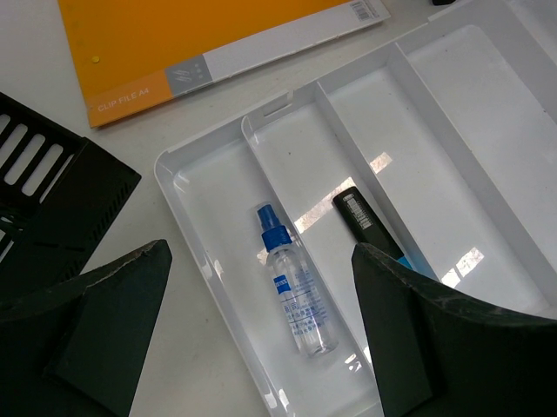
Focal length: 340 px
Operator: How far off is the blue cap at column 276, row 236 from whoever took this picture?
Robot: Roughly 28.5 centimeters.
Operator: How far off is the spot at pixel column 258, row 332 from whoever took this picture?
Robot: Roughly 29.2 centimeters.
Operator: How far off is the spot at pixel column 497, row 138 from whoever took this picture?
Robot: Roughly 31.3 centimeters.
Operator: How far off is the spot at pixel column 123, row 51 from whoever took this picture?
Robot: Roughly 35.2 centimeters.
Operator: How far off is the spot at pixel column 240, row 174 from whoever took this picture?
Robot: Roughly 32.3 centimeters.
Operator: How far off is the spot at pixel column 143, row 52 from whoever took this picture?
Robot: Roughly 35.0 centimeters.
Operator: How far off is the spot at pixel column 180, row 332 from the blue cap at column 276, row 236?
Robot: Straight line: 12.1 centimeters.
Operator: please estimate depth for the spot at pixel column 180, row 332
Robot: About 30.0 centimeters from the camera.
